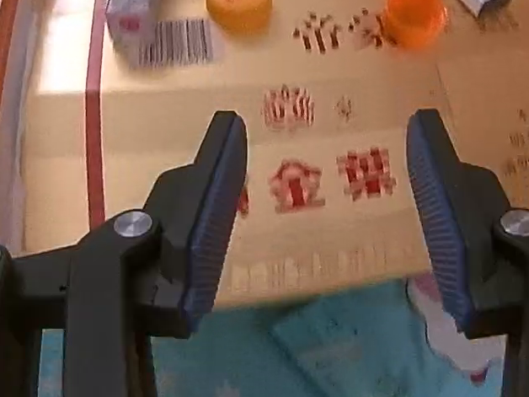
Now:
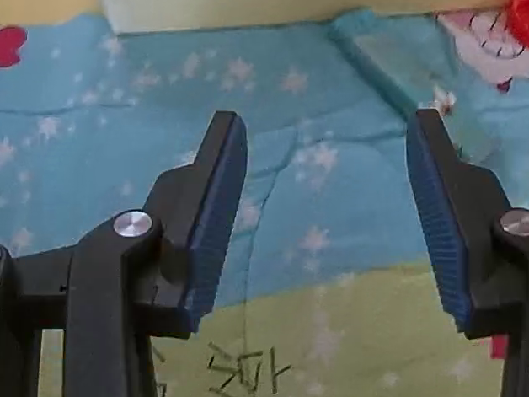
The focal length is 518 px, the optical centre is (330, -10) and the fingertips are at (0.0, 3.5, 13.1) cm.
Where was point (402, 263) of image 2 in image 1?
out of view
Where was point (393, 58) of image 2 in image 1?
[348, 378]
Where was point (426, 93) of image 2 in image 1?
out of view
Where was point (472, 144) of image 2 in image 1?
out of view
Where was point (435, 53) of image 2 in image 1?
[400, 345]
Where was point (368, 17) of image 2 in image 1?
[319, 315]
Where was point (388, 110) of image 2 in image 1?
out of view
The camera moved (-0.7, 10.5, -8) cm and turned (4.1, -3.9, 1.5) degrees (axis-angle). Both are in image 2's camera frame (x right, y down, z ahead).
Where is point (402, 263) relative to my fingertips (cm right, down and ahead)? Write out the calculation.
Match in image 1: out of view, so can't triangulate
Depth ≈ 14.8 cm
Right of the camera ≈ 2.3 cm
Down from the camera ≈ 8.7 cm
Offset = (right, down, depth) - fingertips = (2.3, 8.7, 14.8) - (0.0, 3.5, 13.1) = (2.3, 5.2, 1.7) cm
Between the fingers? no
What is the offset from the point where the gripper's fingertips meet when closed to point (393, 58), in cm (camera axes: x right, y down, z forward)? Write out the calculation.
Match in image 1: (348, 378)
Lens distortion: too large to triangulate
Depth ≈ 20.1 cm
Right of the camera = (x - centre x) * depth / focal length = (393 - 330) * 20.1 / 518 = 2.4 cm
Down from the camera = (y - centre y) * depth / focal length = (58 - (-10)) * 20.1 / 518 = 2.6 cm
Offset = (right, down, depth) - fingertips = (2.4, 2.6, 20.1) - (0.0, 3.5, 13.1) = (2.4, -0.9, 7.0) cm
Between the fingers? no
